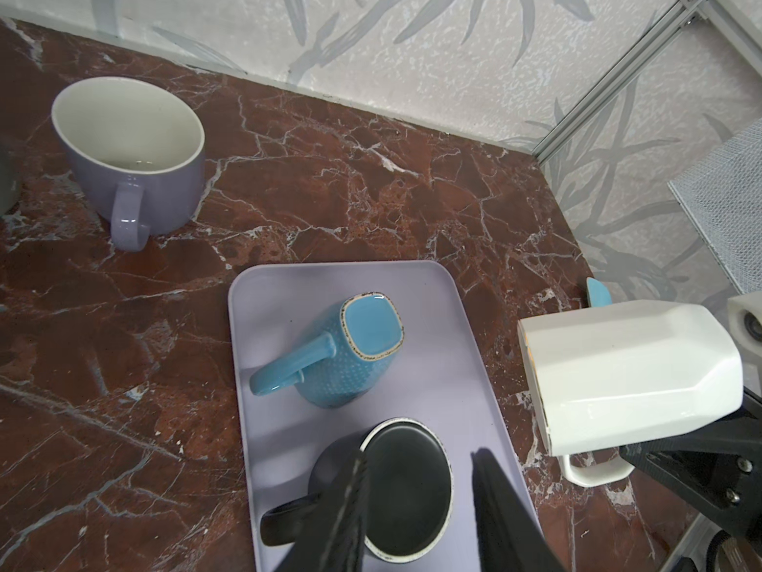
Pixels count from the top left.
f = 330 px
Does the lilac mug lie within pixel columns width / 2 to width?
No
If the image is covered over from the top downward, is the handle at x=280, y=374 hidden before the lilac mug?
No
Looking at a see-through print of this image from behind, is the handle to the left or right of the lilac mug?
Left
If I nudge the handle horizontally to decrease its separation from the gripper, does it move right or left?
Right
